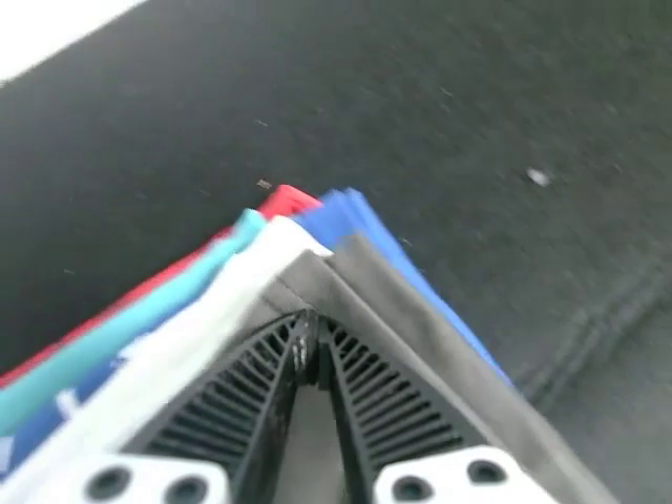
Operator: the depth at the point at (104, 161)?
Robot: 0.245 meters
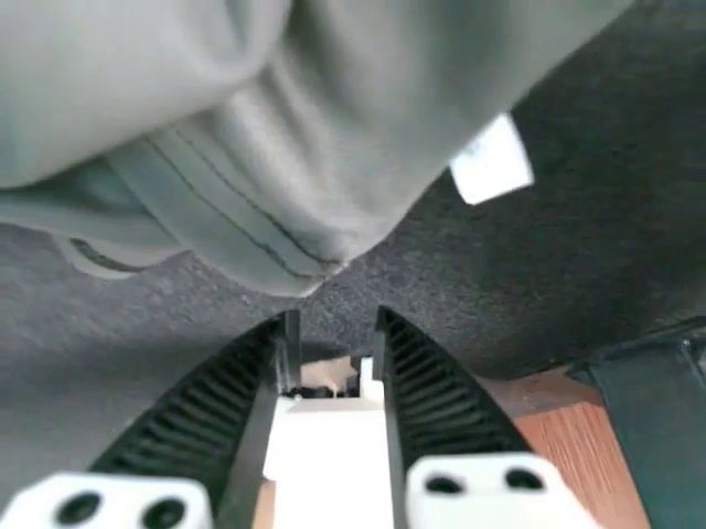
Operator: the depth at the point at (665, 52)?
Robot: 0.122 meters
